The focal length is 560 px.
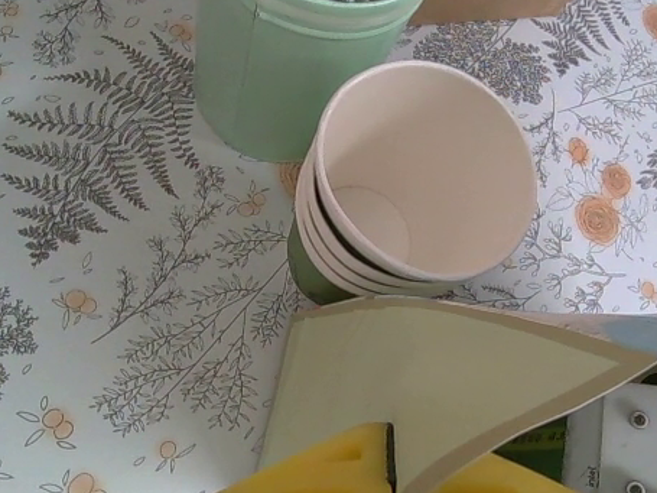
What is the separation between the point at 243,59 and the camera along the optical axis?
0.27 meters

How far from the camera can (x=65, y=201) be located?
1.080 feet

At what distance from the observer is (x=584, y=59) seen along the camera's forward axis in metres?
0.45

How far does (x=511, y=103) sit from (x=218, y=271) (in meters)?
0.25

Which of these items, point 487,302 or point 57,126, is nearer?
point 57,126

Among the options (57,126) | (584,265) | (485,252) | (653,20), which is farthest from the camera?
(653,20)

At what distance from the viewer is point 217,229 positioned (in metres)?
0.34

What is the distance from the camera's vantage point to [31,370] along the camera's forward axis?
0.995ft

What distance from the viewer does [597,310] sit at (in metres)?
0.39

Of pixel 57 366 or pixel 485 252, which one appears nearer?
pixel 485 252

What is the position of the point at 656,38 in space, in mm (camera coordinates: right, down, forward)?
(294, -187, 475)

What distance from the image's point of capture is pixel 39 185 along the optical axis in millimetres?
328

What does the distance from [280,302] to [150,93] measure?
0.15 m

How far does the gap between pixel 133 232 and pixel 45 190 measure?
5.2 cm

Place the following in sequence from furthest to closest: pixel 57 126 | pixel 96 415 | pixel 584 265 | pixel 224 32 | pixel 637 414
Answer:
pixel 584 265 → pixel 57 126 → pixel 96 415 → pixel 224 32 → pixel 637 414

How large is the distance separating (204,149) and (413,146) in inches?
6.29

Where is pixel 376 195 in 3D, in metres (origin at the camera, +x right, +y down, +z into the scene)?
(0.026, -0.027, 0.300)

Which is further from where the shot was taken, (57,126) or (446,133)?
(57,126)

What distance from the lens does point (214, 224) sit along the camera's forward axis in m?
0.34

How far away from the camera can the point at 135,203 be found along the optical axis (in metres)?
0.34

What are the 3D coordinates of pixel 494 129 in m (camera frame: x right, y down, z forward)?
(0.064, -0.045, 0.211)

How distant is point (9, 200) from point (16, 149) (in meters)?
0.03

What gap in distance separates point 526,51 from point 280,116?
0.794ft
